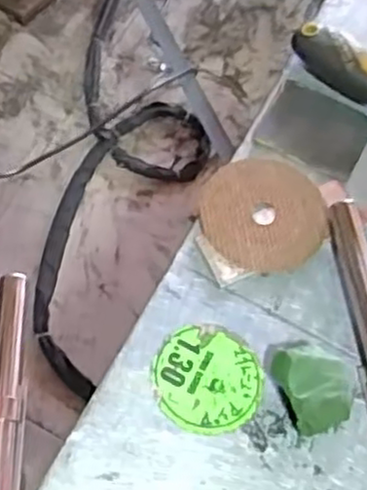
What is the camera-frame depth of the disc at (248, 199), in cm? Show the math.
Edges: (198, 215), (326, 215)
Real span across the line of sight: about 8.5 cm
Span in the image = 326 - 198 = 128 px
Focal length: about 730 px
Depth = focal length * real span / span in the image = 730 * 8.5 / 128 = 48.5 cm
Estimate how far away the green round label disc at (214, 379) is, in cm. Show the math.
Edges: (151, 378), (263, 378)
Real span across the line of sight: about 6.8 cm
Span in the image = 263 - 151 = 112 px
Depth = focal length * real span / span in the image = 730 * 6.8 / 112 = 44.3 cm
